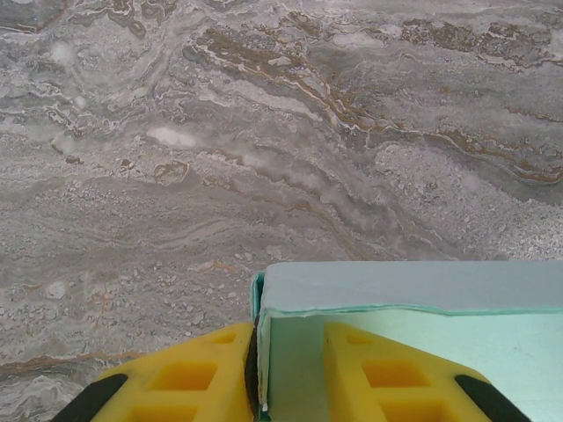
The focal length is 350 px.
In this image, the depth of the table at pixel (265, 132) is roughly 23.4 cm.
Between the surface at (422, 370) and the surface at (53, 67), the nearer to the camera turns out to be the surface at (422, 370).
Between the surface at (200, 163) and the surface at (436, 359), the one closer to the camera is the surface at (436, 359).
